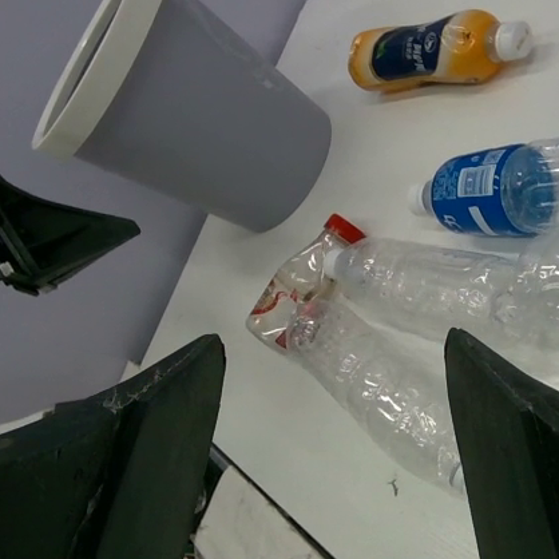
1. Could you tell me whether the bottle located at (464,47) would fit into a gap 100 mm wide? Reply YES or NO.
YES
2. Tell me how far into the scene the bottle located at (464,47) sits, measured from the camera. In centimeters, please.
I'd estimate 46.2 cm.
